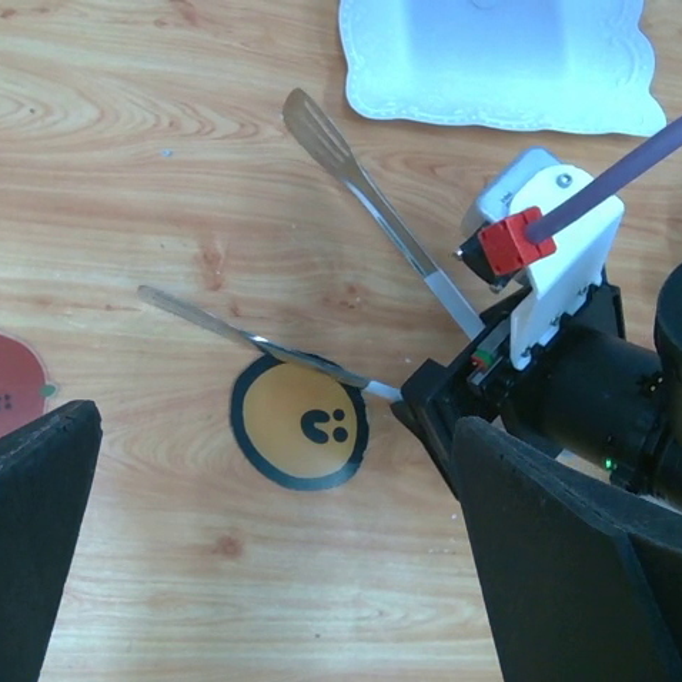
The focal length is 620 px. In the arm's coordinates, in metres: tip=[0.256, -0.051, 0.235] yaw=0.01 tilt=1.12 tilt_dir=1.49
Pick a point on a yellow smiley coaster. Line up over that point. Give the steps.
Yellow smiley coaster: at (298, 414)
Going straight down, the gripper lands at: (206, 467)
Offset right in the image ≈ 0.055 m
Offset up in the image ≈ 0.033 m
Image right, in the arm's axes = (cos(yaw), sin(yaw)) = (cos(0.01), sin(0.01)) = (1.000, 0.010)
Image up, in the arm's axes = (-sin(yaw), cos(yaw)) = (-0.010, 1.000)
Move = offset right × image right + offset up × image up = 0.055 × (1.000, 0.010) + 0.033 × (-0.010, 1.000) = (0.055, 0.034) m
Goal = tip + move = (0.256, -0.051) + (0.055, 0.034) = (0.311, -0.017) m
Length of the move = √(0.055² + 0.034²) = 0.065 m
Lined up already (within 0.02 m)? 0.065 ≥ 0.02, so no
